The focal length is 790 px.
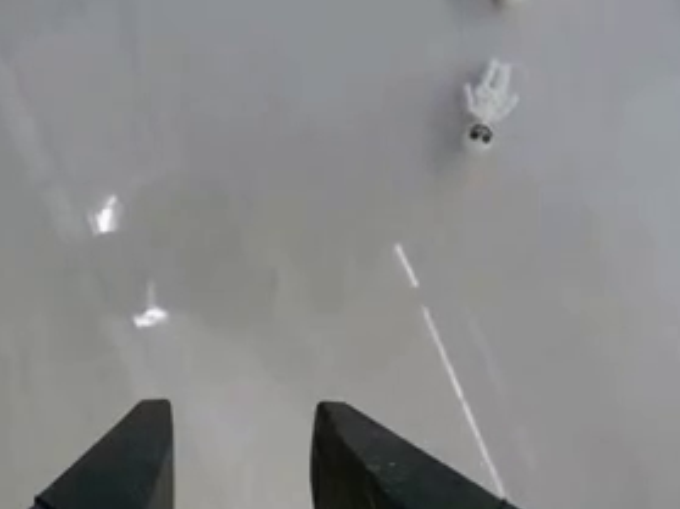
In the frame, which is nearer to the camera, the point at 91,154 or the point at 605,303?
the point at 91,154

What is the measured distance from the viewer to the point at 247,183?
30.9cm

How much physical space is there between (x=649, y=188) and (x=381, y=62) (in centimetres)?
11.4

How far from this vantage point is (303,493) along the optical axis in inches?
12.54

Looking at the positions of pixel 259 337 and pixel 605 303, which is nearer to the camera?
pixel 259 337

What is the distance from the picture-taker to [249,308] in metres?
0.31

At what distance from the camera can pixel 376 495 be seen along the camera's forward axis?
0.270ft

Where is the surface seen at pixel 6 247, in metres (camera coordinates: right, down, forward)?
(-0.131, -0.004, 0.295)

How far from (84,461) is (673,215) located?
30.0 cm

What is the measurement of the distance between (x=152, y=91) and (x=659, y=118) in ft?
0.64

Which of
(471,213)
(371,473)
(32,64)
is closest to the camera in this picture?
(371,473)

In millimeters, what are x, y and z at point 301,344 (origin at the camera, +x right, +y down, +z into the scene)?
(-16, 36, 315)

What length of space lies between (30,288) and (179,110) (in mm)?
91

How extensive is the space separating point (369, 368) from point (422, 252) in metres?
0.05

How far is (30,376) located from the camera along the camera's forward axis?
29.8 cm

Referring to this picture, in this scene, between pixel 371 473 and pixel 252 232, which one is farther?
pixel 252 232

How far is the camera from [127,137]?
0.30m

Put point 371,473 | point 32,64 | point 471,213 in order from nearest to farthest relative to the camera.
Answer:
point 371,473 < point 32,64 < point 471,213

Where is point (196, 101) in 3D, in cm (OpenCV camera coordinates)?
(-5.6, -5.9, 30.4)

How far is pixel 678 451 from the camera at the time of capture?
342 millimetres

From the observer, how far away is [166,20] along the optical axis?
301 millimetres

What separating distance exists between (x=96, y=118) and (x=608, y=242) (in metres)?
0.20

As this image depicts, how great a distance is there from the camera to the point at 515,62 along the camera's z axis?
32.3 cm
